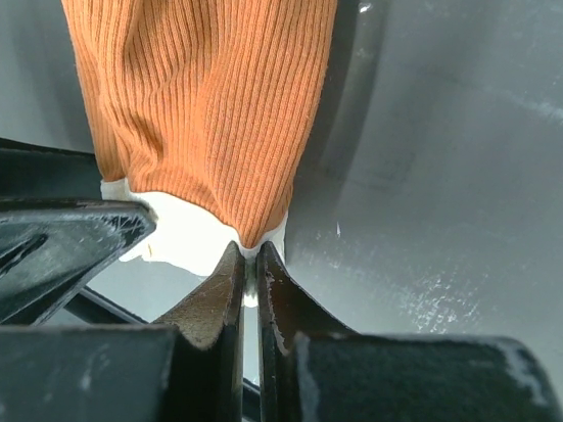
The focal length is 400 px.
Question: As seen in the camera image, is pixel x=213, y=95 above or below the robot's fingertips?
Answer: Above

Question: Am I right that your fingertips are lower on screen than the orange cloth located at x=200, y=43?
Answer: Yes

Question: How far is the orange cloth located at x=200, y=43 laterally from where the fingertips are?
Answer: Left by 14 mm

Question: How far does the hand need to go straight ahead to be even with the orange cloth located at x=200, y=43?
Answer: 23 mm

